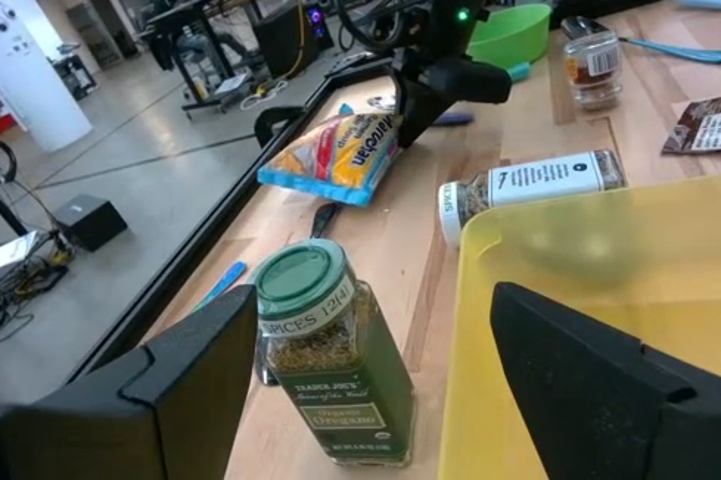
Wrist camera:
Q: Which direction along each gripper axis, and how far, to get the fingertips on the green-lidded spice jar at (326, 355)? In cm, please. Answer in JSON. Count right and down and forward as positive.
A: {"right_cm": -1.2, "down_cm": 6.3, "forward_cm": 6.7}
